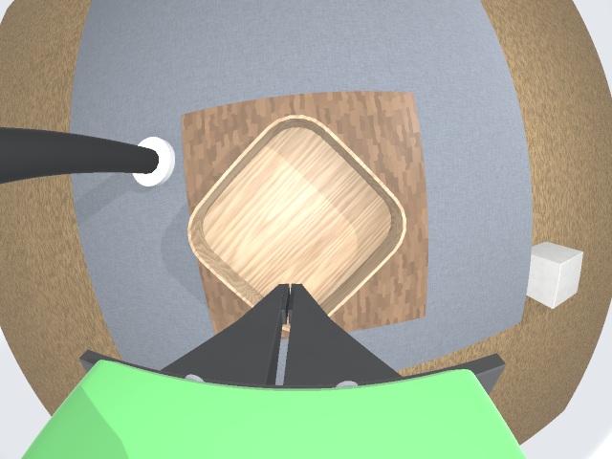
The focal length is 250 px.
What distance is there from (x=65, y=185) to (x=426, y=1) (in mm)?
2135

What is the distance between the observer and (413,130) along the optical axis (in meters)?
0.40

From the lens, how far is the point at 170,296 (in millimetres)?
430

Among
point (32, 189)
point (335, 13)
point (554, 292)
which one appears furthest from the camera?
point (32, 189)

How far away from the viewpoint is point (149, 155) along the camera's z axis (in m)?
0.34

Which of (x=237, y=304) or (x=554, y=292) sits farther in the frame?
(x=554, y=292)

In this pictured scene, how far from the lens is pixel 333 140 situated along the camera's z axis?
13.77 inches

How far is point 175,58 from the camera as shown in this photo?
35.9cm

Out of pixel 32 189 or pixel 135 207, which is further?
pixel 32 189

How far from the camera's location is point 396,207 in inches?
14.63

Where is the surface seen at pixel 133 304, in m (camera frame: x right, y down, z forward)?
(-0.373, 0.162, 0.431)

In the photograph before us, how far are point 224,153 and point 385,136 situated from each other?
278 millimetres

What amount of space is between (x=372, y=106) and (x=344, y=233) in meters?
0.23

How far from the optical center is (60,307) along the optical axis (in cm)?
128.9

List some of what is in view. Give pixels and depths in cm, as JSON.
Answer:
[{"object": "bin", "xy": [296, 217], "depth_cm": 40.9}]

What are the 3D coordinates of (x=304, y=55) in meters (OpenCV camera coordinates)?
(-0.003, -0.310, 0.370)

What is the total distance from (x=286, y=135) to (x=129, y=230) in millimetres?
354

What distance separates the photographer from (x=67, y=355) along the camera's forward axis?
1366 millimetres
